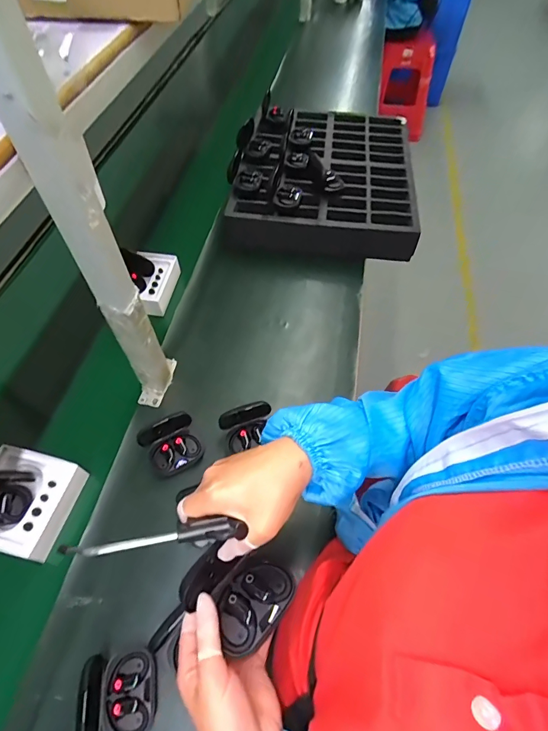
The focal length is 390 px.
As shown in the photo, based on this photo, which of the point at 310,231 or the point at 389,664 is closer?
the point at 389,664

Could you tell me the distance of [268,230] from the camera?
0.872 metres

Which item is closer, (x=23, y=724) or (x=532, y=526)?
(x=532, y=526)

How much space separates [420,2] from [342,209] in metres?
1.509

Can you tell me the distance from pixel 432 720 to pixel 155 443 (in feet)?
1.718

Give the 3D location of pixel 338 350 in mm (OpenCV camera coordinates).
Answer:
(129, -29, 788)

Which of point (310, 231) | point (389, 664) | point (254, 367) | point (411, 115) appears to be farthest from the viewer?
point (411, 115)

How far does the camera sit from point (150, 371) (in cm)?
65.5

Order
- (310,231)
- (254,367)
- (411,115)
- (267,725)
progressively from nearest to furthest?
(267,725) < (254,367) < (310,231) < (411,115)

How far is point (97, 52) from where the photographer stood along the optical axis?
0.447 metres

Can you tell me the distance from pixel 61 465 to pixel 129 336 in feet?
0.765

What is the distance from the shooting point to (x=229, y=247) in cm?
84.5

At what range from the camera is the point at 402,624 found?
0.212 m

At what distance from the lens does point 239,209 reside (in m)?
0.886

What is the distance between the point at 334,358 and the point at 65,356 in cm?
84.4

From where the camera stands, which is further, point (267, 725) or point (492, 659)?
point (267, 725)

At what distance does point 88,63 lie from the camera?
437 mm

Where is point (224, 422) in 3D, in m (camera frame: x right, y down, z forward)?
(-0.080, 0.092, 0.638)

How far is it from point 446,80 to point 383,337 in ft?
5.317

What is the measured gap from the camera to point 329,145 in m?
1.022

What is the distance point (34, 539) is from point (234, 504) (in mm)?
411

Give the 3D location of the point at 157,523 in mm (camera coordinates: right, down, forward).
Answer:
(-169, 227, 565)

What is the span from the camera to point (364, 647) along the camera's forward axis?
0.733 feet
